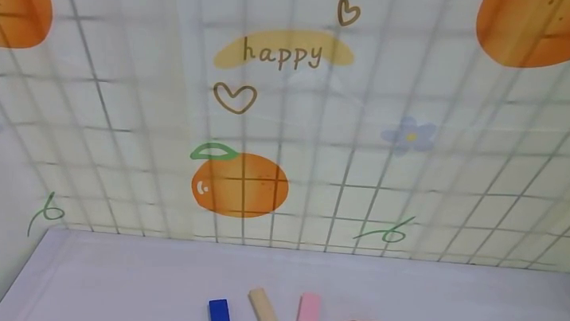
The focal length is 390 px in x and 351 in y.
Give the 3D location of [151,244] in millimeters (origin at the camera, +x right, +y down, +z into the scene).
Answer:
(-259, 181, 730)

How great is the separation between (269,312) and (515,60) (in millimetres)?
493

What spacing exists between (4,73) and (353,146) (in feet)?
1.607

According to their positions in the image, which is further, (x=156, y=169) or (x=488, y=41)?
(x=156, y=169)

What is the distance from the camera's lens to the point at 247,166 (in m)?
0.600

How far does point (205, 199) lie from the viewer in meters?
0.649

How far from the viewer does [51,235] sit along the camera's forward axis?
2.374ft

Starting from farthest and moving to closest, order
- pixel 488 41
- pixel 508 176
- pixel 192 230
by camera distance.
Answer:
pixel 192 230, pixel 508 176, pixel 488 41

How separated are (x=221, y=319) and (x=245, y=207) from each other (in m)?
0.207

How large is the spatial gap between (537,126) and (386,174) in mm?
189

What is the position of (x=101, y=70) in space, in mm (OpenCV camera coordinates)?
(-237, -129, 504)

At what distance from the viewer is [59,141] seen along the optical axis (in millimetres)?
596

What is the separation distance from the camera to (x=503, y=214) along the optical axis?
652 mm

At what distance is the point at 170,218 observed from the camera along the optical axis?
2.329ft

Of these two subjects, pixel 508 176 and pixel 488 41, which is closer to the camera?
pixel 488 41

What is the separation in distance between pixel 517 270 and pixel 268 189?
19.05 inches

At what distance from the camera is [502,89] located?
19.56 inches

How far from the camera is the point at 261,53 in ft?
1.566

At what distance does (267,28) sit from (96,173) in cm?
39.4

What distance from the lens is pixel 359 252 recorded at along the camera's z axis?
2.439ft

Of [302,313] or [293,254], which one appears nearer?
[302,313]

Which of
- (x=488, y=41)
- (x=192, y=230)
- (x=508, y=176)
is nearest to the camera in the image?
(x=488, y=41)

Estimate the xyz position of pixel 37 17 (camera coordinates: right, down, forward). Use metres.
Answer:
(-0.292, -0.186, 0.458)
